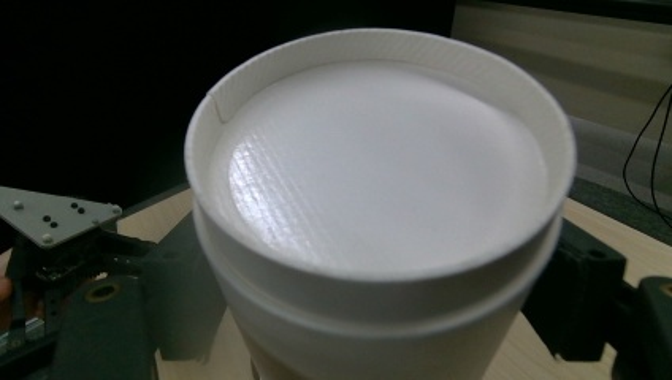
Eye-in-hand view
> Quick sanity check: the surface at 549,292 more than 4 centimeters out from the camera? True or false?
True.
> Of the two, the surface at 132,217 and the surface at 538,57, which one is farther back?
The surface at 538,57.
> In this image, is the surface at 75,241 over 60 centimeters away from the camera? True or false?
False.
